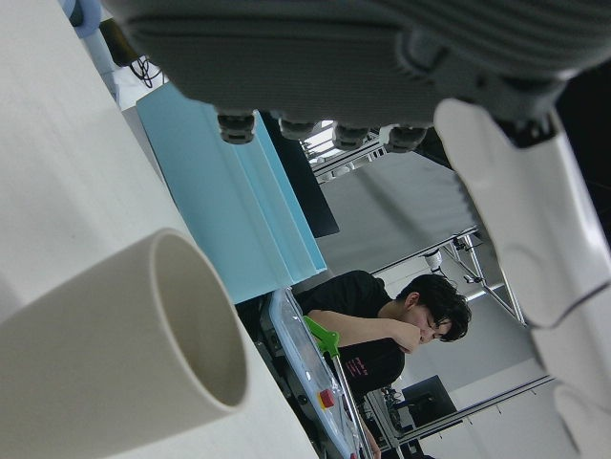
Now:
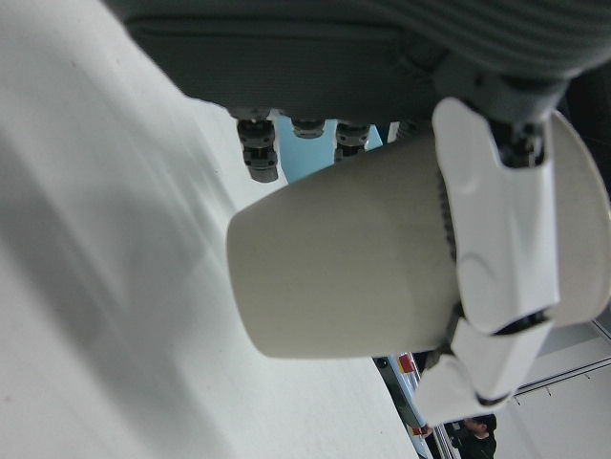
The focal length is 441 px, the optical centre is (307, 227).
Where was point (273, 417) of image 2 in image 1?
out of view
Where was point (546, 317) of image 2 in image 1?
on the gripper
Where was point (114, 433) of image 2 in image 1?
out of view
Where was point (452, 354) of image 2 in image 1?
on the gripper
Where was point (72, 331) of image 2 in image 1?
out of view
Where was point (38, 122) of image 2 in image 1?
out of view
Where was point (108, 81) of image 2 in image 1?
[14, 194]
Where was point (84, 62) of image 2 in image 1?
out of view
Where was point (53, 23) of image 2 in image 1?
out of view
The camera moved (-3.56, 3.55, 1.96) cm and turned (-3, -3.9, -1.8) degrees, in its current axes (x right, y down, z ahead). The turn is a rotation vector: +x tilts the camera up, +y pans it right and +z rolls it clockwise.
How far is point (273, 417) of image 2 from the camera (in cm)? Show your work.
Match in image 1: out of view, so can't triangulate
Estimated depth ≈ 23.6 cm
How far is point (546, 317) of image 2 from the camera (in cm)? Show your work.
Match in image 1: it moves with the camera, so can't triangulate
Estimated depth ≈ 8.5 cm
